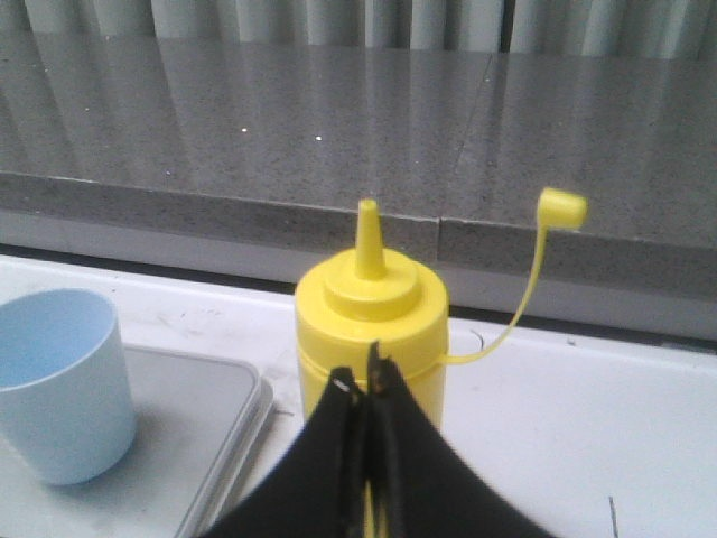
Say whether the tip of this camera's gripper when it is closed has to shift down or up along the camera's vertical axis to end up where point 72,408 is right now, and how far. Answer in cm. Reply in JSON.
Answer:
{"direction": "down", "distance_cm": 3.8}

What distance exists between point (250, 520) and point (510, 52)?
3.304ft

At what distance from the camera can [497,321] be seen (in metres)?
0.46

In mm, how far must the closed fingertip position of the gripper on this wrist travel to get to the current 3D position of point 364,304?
85

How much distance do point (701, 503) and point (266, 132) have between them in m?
0.49

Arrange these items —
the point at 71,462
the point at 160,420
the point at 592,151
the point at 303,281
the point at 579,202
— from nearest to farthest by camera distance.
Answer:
the point at 579,202
the point at 303,281
the point at 71,462
the point at 160,420
the point at 592,151

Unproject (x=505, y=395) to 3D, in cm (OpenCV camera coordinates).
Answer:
(10.6, 9.8, 39.1)

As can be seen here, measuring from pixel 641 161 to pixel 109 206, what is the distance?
484mm

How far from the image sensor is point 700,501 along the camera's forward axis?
0.32 metres

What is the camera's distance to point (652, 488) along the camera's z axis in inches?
12.87

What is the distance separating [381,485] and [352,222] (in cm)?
35.9

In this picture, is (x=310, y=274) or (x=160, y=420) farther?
(x=160, y=420)

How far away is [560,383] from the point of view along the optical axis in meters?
0.40

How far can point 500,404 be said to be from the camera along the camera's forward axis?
384 mm

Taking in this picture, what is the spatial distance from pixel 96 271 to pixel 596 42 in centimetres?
82.8

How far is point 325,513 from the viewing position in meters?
0.07

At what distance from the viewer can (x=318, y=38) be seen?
101.7cm

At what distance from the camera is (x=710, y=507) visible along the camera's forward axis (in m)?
0.32

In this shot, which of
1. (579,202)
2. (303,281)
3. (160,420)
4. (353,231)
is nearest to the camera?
(579,202)

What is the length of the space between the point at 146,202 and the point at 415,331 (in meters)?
0.35

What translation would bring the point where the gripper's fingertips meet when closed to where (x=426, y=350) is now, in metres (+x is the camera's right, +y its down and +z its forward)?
(0.023, 0.002, 0.084)

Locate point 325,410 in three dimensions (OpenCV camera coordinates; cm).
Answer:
(-0.5, 2.6, 9.2)

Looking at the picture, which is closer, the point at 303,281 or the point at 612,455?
the point at 303,281

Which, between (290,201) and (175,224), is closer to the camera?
(290,201)

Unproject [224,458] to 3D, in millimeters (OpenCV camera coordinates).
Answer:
(-73, 113, 309)

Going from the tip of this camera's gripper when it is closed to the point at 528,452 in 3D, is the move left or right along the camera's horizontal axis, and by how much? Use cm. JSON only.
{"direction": "right", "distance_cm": 10.6}

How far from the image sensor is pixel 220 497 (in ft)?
0.99
